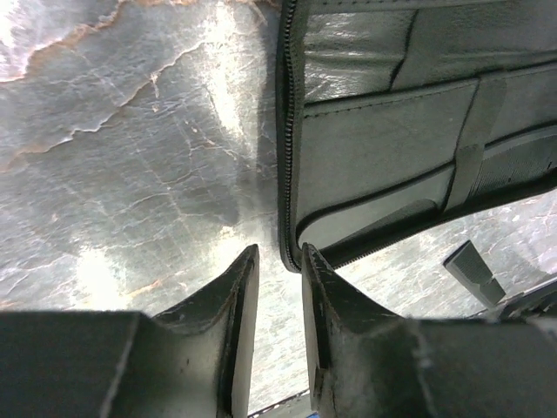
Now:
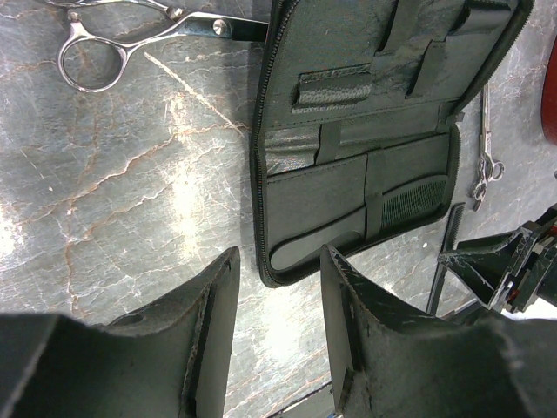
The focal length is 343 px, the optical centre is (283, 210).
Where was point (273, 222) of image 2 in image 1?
[309, 182]
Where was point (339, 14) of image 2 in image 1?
out of view
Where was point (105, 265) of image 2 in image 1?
[23, 238]
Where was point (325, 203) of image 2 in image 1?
[396, 156]
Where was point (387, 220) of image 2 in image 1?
[480, 186]
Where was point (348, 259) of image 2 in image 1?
[411, 235]
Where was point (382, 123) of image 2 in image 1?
[522, 20]
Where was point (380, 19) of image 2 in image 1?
out of view
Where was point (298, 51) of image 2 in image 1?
out of view
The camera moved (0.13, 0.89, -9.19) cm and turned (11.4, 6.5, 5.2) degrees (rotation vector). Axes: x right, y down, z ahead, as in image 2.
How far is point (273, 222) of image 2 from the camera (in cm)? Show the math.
In image 1: (309, 182)
Lens distortion: small
With the camera's turn undone = (309, 182) rotated by (-11.4, -6.5, -5.2) degrees = (270, 250)
Shift in y = 250 − 222 = 28 px
Pixels from centre = 250 − 210 = 40 px
Depth = (focal length × move down − pixels from centre × move ahead) / shift = (343 × 0.89 − 40 × (-9.19)) / 28 = (305.27 − (-367.6)) / 28 = 672.87 / 28 = 24.0 cm
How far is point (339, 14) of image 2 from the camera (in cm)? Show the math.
In image 1: out of view, so can't triangulate
Estimated depth ≈ 17.3 cm
